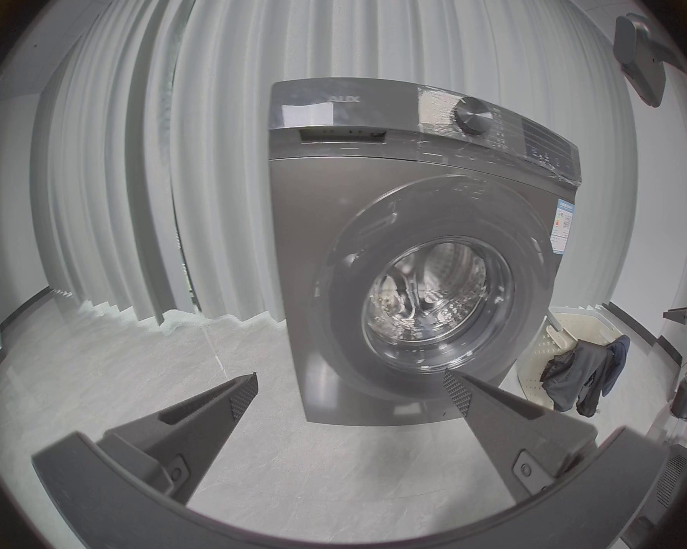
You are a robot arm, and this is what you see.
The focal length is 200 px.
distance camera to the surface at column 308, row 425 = 54.3 centimetres.
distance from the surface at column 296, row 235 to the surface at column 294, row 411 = 60.8 centimetres.
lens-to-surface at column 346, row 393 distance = 45.5 centimetres.
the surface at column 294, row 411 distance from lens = 58.9 centimetres.
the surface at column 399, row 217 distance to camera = 26.2 centimetres.
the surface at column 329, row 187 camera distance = 27.1 centimetres.
